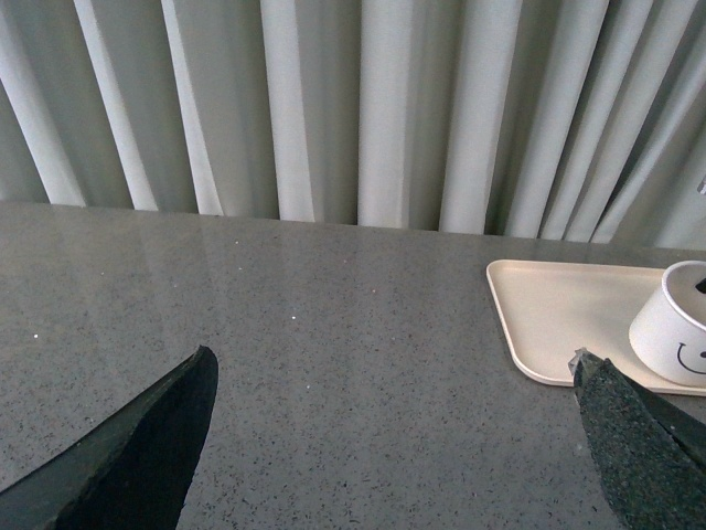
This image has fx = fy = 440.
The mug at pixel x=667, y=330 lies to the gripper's right.
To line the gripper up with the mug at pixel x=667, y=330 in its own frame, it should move 28 cm right and 18 cm down.
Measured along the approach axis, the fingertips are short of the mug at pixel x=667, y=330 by 24 cm.
